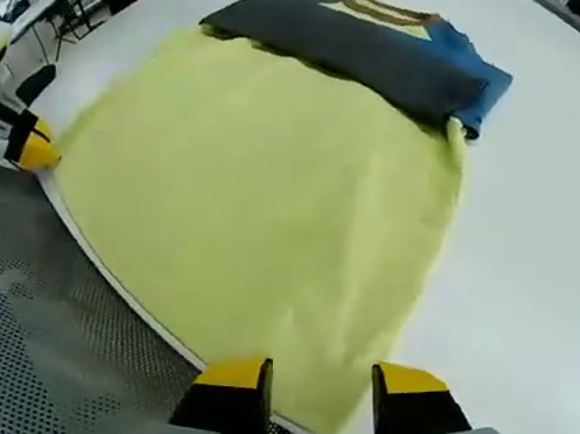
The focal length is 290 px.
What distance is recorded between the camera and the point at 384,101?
213mm

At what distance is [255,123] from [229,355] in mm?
162

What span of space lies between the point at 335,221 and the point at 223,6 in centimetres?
37.5

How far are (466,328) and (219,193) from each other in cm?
17.7

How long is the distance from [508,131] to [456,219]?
12.6 cm

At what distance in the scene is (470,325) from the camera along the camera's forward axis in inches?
5.41

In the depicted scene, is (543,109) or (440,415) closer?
(440,415)

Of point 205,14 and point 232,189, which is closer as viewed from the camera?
point 232,189

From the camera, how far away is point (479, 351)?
13.0cm

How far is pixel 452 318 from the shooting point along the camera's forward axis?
141mm

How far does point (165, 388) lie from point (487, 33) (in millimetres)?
550

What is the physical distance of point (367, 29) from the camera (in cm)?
26.3

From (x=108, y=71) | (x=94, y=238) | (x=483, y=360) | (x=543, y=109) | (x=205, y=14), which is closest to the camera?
(x=483, y=360)

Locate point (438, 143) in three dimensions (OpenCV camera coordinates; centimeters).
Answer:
(11.2, -5.7, 19.4)

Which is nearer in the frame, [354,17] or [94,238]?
[94,238]

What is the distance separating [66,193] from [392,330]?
0.280 metres

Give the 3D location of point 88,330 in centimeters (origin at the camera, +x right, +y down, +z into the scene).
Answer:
(-14.2, 7.6, 15.3)

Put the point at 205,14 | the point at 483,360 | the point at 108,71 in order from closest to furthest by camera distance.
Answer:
the point at 483,360 → the point at 108,71 → the point at 205,14

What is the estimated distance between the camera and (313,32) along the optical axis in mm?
262

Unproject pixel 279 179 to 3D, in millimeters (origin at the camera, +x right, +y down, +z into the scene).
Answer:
(-7, -24, 187)

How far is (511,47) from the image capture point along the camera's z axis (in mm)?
278

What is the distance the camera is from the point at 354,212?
17.2 cm

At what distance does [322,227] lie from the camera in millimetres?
169
